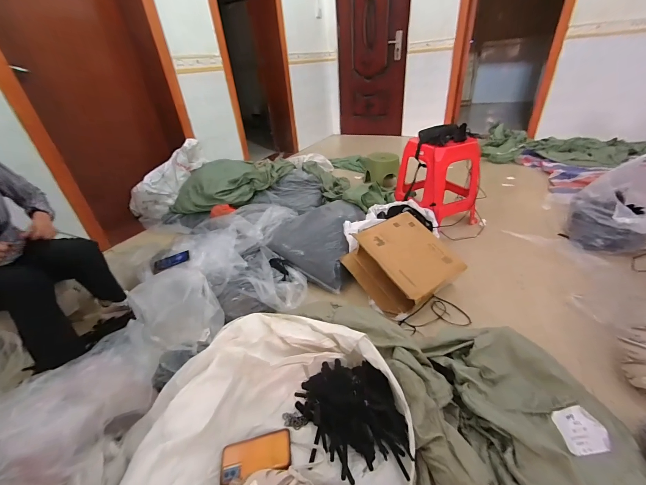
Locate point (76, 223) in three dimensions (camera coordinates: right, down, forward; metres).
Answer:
(-1.482, -0.113, 1.695)

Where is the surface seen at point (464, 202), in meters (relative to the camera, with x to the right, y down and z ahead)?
(0.862, -0.244, 1.724)

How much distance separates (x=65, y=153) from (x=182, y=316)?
173.2cm

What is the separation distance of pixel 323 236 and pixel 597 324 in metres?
1.13

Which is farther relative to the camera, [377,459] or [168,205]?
[168,205]

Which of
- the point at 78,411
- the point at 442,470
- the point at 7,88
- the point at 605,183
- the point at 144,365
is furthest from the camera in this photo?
the point at 605,183

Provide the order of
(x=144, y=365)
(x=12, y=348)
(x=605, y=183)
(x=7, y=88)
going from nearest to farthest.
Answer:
(x=144, y=365)
(x=12, y=348)
(x=7, y=88)
(x=605, y=183)

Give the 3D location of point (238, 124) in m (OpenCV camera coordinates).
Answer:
(-0.738, -1.033, 2.471)

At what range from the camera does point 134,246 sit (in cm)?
178.3

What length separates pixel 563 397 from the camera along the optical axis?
0.74 metres

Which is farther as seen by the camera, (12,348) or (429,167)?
(429,167)

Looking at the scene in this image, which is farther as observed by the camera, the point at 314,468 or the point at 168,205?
the point at 168,205

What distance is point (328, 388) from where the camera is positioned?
691 mm

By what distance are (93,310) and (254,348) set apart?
1079 millimetres

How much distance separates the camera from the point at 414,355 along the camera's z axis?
2.628ft

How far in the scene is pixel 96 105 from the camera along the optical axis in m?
1.84

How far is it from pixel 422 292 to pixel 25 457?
3.971 ft

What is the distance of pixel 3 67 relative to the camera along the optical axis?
3.984ft

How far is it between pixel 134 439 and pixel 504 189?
2.49 meters

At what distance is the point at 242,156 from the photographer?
2.55 metres

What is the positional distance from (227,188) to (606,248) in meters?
2.15

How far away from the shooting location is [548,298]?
1.17 meters

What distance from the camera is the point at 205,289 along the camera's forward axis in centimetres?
116.2
